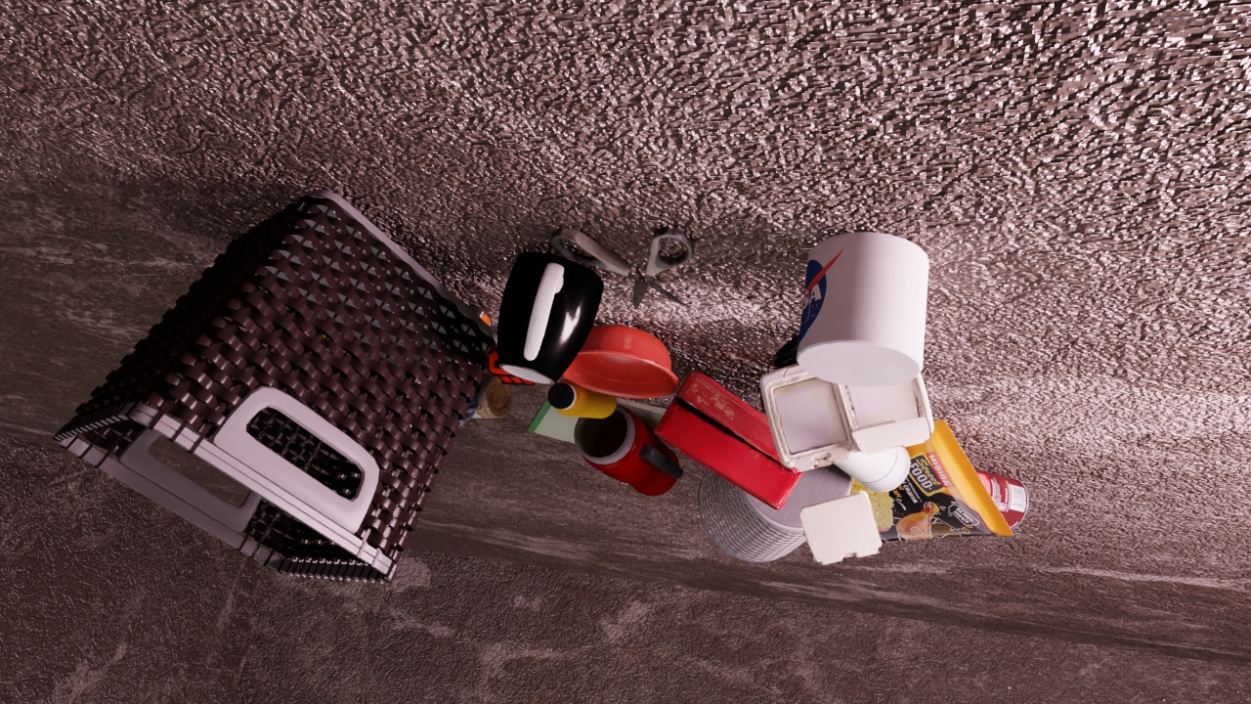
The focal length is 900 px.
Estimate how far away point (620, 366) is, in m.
0.918
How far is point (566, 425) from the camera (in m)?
1.251
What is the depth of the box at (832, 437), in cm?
78.2
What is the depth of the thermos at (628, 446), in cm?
117.7
